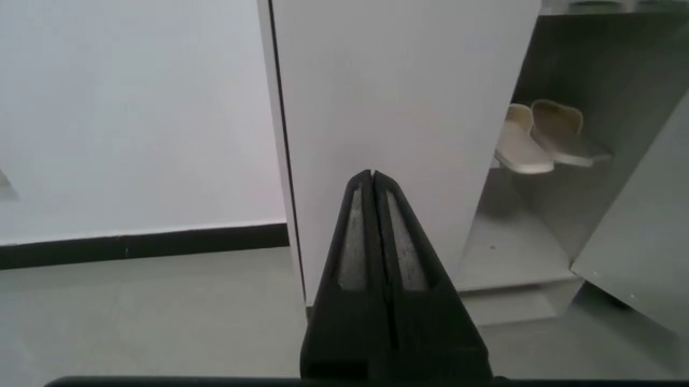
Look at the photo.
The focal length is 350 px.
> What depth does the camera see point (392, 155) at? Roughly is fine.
37 cm.
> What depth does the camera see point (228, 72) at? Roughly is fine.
55 cm.
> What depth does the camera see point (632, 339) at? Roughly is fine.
64 cm.
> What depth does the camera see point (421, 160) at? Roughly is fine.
38 cm.
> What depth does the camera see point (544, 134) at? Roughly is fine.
50 cm.
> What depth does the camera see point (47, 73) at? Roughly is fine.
52 cm.
